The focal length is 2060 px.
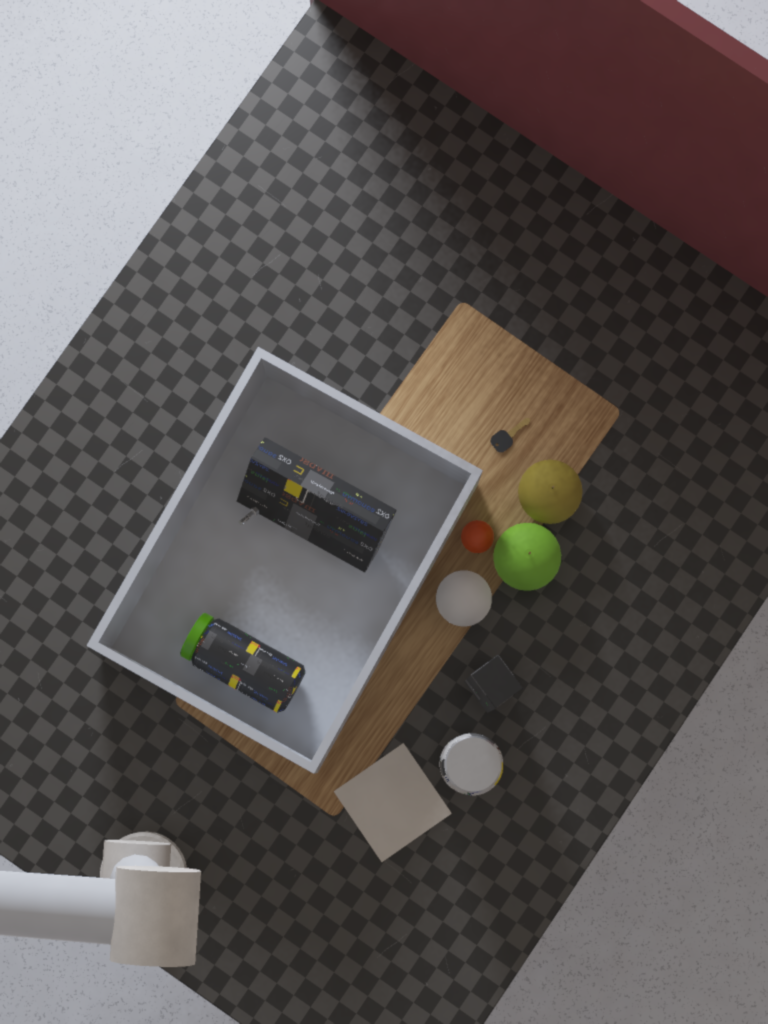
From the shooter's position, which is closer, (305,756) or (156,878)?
(156,878)

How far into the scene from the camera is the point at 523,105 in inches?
97.03

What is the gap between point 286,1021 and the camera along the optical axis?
95.99 inches

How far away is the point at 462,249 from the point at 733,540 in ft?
1.602

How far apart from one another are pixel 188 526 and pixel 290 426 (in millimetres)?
174

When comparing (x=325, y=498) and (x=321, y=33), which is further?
(x=321, y=33)

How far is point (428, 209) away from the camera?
255.6 centimetres

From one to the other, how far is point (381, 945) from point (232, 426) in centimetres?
64.4

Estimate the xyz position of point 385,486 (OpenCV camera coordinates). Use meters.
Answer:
(0.002, -0.031, 2.510)

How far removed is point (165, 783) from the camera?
2.472 m

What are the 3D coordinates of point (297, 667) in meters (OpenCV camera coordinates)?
(-0.102, 0.183, 2.432)

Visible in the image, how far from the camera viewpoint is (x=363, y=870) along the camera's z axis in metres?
2.459

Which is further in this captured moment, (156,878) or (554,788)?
(554,788)

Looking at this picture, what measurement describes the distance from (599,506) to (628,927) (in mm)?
999

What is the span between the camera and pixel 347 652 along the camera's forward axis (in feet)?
8.156

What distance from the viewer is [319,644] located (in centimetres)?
248.7

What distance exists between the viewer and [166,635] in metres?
2.489
